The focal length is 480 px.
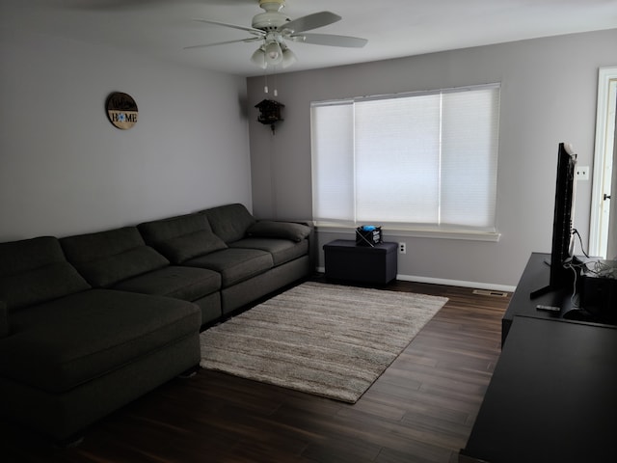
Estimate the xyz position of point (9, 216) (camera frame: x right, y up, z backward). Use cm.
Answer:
(-222, 11, -355)

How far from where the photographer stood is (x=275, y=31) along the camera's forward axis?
3049mm

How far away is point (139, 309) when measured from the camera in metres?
2.96

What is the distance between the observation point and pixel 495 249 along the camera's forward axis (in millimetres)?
4797

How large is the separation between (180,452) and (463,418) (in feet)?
4.83

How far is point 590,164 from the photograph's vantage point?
14.0 feet

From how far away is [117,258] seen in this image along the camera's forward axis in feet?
12.8

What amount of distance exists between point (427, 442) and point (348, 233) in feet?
11.2

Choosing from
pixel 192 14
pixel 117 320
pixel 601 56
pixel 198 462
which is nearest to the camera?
pixel 198 462

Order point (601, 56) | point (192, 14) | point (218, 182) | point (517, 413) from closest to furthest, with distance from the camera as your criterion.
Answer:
point (517, 413)
point (192, 14)
point (601, 56)
point (218, 182)

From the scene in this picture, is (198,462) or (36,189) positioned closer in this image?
(198,462)

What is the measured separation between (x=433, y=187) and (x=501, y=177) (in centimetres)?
68

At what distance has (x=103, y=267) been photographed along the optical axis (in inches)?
147

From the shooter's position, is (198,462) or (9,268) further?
(9,268)

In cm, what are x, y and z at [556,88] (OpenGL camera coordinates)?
(225, 130, -434)

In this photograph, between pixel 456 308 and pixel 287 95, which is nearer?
pixel 456 308

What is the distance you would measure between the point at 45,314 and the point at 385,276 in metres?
3.18

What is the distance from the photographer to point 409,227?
5250mm

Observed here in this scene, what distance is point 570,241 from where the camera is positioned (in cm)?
264

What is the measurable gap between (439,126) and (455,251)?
1297 mm

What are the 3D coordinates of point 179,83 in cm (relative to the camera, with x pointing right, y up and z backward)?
(-134, 154, -500)

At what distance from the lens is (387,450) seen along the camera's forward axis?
2303mm

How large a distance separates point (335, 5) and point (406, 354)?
244 cm
